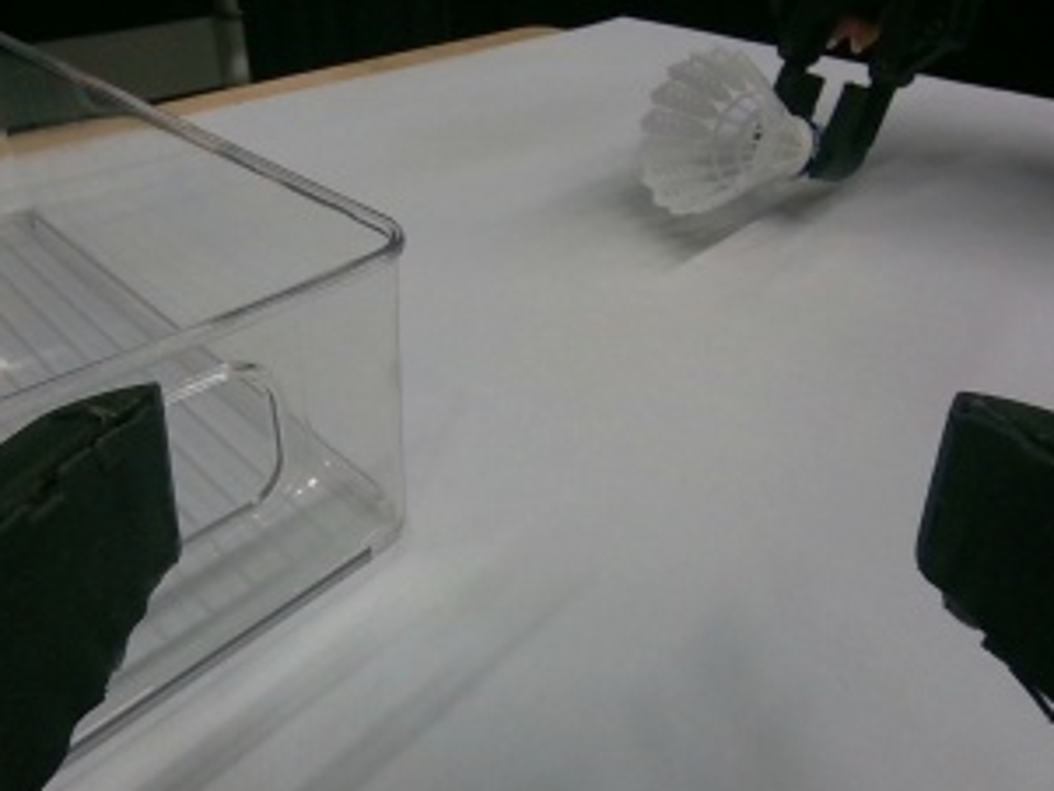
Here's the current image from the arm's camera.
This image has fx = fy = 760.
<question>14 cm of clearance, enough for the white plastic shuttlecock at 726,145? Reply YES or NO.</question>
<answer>YES</answer>
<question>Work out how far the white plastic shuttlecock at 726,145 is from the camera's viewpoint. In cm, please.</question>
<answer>It's about 31.5 cm away.</answer>
